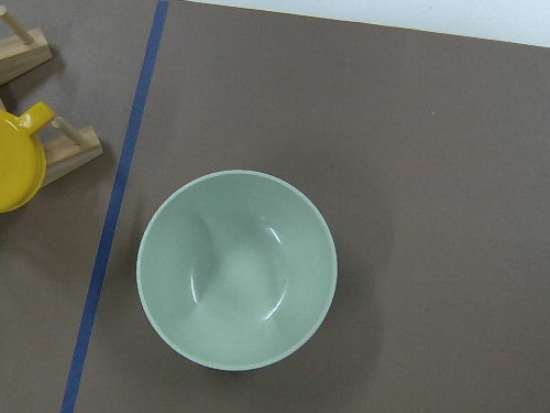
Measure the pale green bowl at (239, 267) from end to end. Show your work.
Actual size: about 13.2 cm
Edges: (136, 270), (336, 270)
Size in pixels = 336 - 136 = 200 px
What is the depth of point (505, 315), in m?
0.38
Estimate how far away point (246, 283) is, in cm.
38.6
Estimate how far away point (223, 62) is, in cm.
42.6
